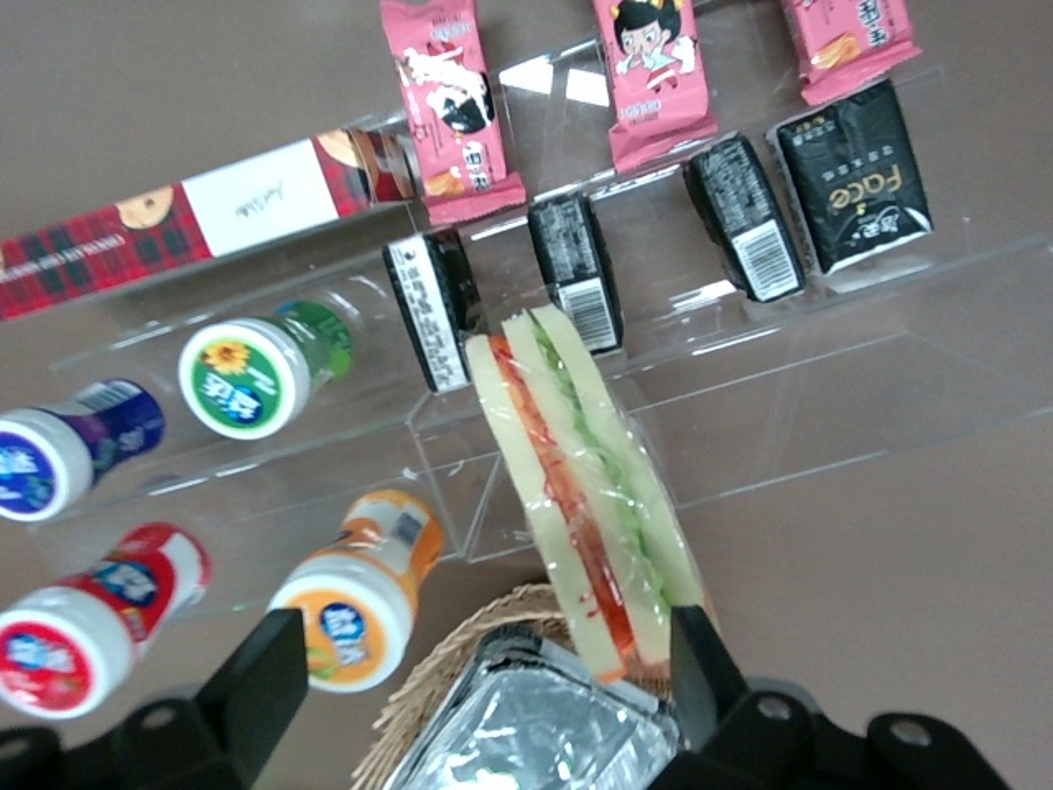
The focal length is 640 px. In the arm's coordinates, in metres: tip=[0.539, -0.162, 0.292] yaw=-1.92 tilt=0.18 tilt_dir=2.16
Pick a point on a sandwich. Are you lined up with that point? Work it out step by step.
Sandwich: pixel (584, 492)
Where the gripper would land: (534, 472)
Offset right in the image ~ 0.019 m
Offset up in the image ~ -0.006 m
Image right, in the arm's axes = (cos(yaw), sin(yaw)) = (cos(-1.92), sin(-1.92)) = (-0.342, -0.940)
Image up, in the arm's axes = (-sin(yaw), cos(yaw)) = (0.940, -0.342)
Move = offset right * image right + offset up * image up = 0.019 * (-0.342, -0.940) + (-0.006) * (0.940, -0.342) = (-0.012, -0.016) m
Target = tip + move = (0.539, -0.162) + (-0.012, -0.016) = (0.527, -0.178) m
Length of the move = sqrt((-0.012)**2 + (-0.016)**2) = 0.02000 m
Lined up (within 0.02 m)? 0.02000 >= 0.02, so no
